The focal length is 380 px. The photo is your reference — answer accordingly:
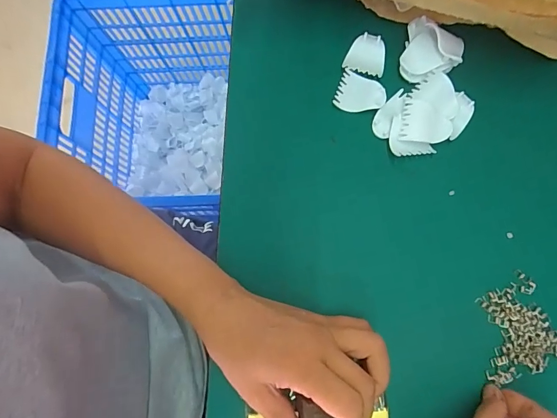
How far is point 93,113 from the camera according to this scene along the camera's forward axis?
0.913 m

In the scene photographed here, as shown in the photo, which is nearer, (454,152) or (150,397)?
(454,152)

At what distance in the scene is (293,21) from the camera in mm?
372

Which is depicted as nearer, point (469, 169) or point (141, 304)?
point (469, 169)

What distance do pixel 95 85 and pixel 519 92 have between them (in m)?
0.906

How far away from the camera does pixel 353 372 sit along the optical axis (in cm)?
25.6

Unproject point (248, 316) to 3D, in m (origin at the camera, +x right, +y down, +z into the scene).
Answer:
(-0.021, 0.079, 0.281)

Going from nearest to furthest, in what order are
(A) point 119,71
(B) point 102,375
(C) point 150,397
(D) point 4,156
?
1. (B) point 102,375
2. (D) point 4,156
3. (C) point 150,397
4. (A) point 119,71

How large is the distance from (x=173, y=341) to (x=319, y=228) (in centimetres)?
20.2

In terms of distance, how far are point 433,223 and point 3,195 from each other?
35.7cm

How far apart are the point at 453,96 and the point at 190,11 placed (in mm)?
683

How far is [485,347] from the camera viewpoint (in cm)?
30.2

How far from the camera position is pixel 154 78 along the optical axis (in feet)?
3.540

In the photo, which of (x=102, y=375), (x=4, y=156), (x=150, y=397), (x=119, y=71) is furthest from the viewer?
(x=119, y=71)

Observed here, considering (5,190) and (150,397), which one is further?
(150,397)

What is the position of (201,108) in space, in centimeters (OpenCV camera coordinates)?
(-20.8, -27.5, 106.7)

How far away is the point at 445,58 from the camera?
1.105 feet

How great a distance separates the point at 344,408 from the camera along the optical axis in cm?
23.9

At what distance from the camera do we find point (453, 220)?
1.079 feet

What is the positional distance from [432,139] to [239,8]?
0.230 m

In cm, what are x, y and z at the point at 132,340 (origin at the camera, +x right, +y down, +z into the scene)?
(-13.0, 11.9, 35.5)

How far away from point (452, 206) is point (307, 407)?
20.8 centimetres

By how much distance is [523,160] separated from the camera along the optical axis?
336mm
